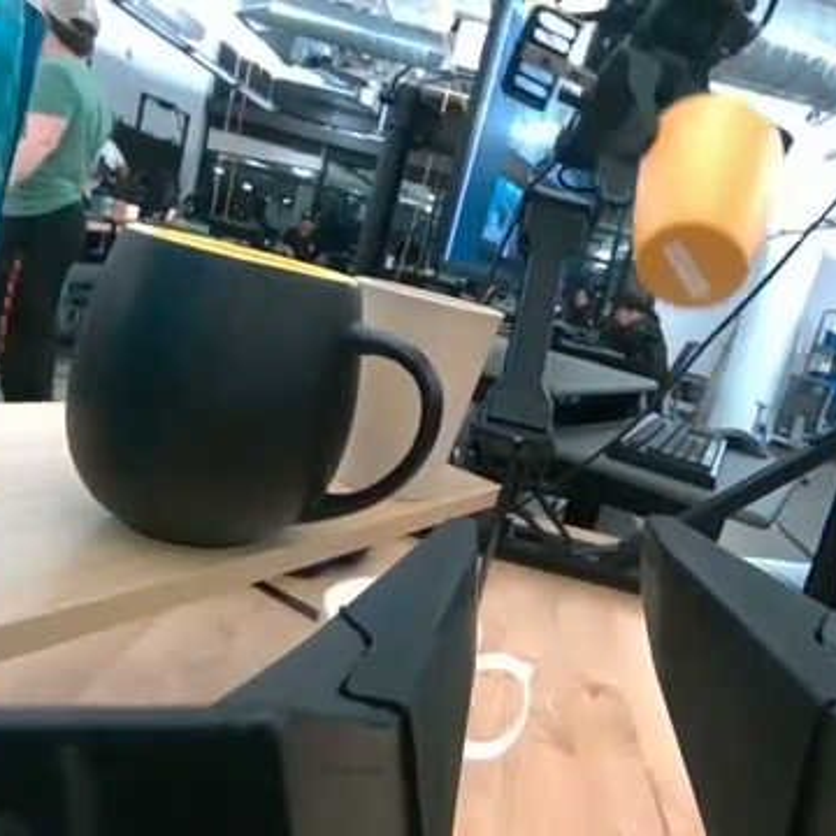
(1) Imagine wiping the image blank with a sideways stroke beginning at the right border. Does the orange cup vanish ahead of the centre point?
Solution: yes
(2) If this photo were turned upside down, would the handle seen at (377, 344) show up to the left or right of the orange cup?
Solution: right
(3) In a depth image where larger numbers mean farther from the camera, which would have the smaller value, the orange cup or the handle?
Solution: the handle
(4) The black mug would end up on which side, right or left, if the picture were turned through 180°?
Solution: right
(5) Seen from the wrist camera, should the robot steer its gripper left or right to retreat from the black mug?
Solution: right
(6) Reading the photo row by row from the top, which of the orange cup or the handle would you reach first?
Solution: the orange cup
